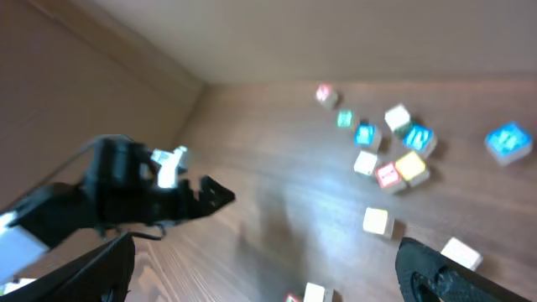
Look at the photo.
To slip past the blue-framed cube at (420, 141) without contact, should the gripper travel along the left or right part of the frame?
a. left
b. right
a

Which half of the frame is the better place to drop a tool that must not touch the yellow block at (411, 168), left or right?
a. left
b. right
a

